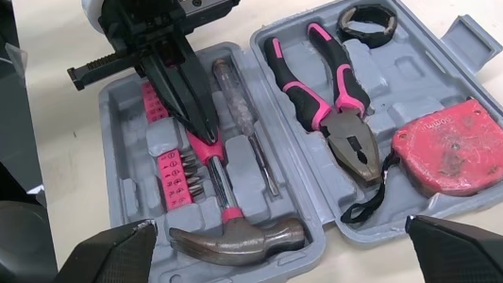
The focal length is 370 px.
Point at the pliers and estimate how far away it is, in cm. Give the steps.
Pixel: (350, 137)
Endpoints: (298, 121), (363, 90)
Size in pixels = √((363 − 298)² + (121 − 90)²) = 72 px
Actual size ≈ 4.8 cm
Depth = focal length × actual size ÷ size in pixels = 370 × 4.8 ÷ 72 = 24.7 cm
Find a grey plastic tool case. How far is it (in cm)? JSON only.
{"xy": [419, 74], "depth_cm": 25.2}
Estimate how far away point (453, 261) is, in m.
0.078
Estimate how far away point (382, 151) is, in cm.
23.2
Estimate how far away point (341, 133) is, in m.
0.233
